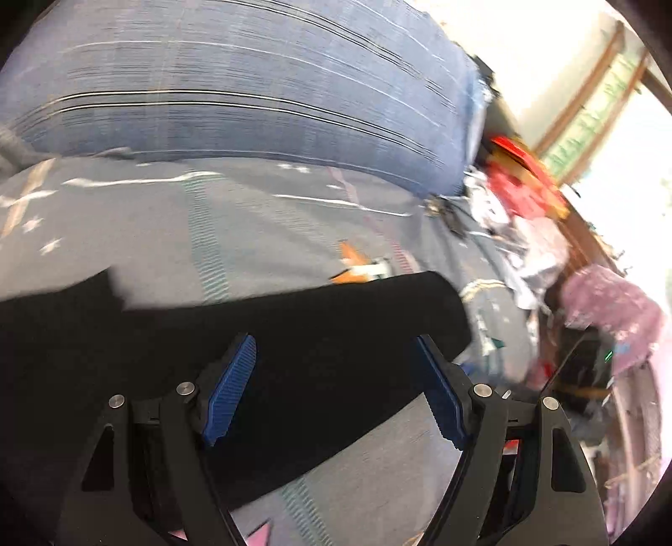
<question>Tell me how far into the scene the gray printed bedsheet at (269, 227) sits, measured from the camera. [m] No need to be exact.</question>
<answer>Around 0.24 meters.</answer>
<question>Is the camera more than 0.62 meters away from the plump blue plaid pillow at (235, 84)? (yes/no)</question>
<answer>No.</answer>
<question>Let me know the depth of the surface at (324, 204). [m] No need to be exact.</question>
<answer>I'd estimate 0.33 meters.</answer>
<question>The surface at (174, 252) is further than the surface at (267, 396) by how much (m)? No need to be exact.</question>
<answer>Approximately 0.03 meters.</answer>
<question>Depth estimate for the surface at (444, 236), please. [m] No need to be exact.</question>
<answer>0.45 meters from the camera.</answer>
